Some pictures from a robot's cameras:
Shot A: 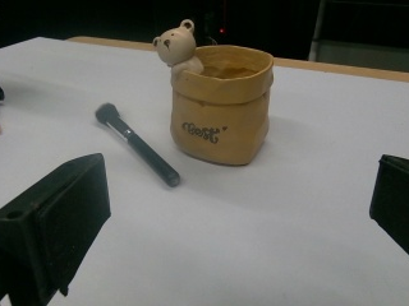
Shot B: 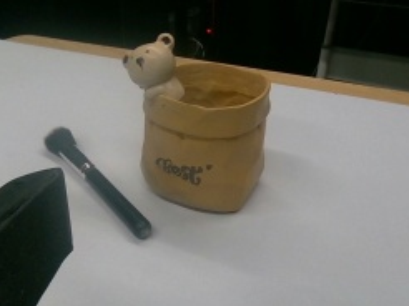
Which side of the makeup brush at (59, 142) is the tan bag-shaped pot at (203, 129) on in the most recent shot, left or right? Right
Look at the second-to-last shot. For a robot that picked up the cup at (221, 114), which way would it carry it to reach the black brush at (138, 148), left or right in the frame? Left
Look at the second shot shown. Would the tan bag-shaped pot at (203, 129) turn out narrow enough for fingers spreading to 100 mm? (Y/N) Y
